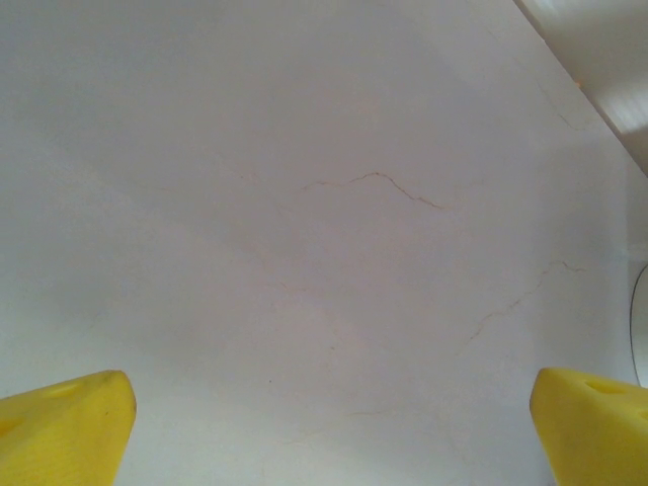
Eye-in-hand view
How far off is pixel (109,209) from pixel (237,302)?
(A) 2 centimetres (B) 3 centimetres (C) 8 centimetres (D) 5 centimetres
(C)
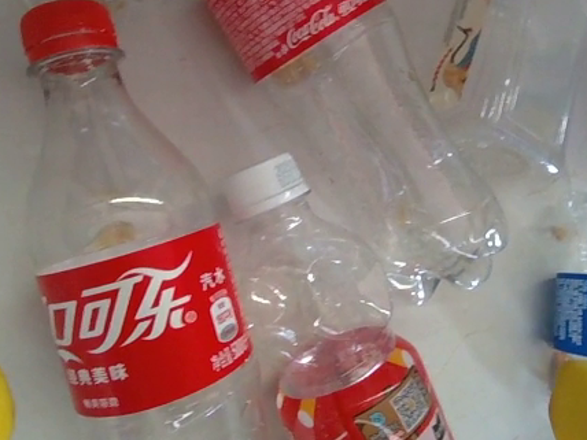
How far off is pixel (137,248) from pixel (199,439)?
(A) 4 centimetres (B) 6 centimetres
(B)
